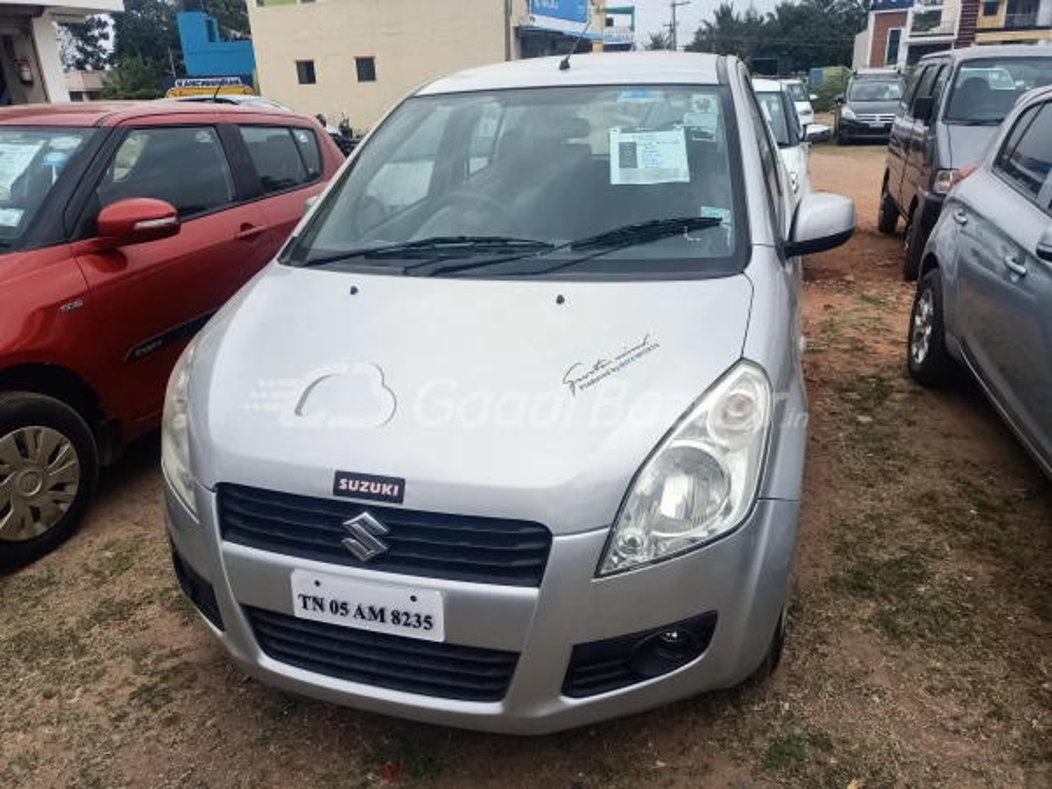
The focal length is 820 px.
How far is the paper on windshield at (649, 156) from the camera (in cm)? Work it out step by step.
Endpoints: (609, 156), (687, 156)
Physical size ≈ 26.2 cm
Size in the image = 687 − 609 = 78 px
Distance = focal length × physical size ÷ size in the image = 820 × 26.2 ÷ 78 = 275.4 cm
